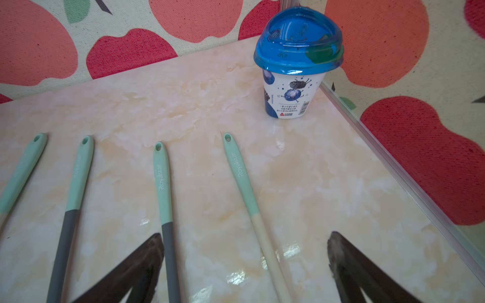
The three-part move needed to put the fingertips on the grey shaft at (54, 294) is 18cm to the left, 10cm down and 2cm forward.
From the end effector fingertips to the mint-green handle at (233, 154) it is 14cm.
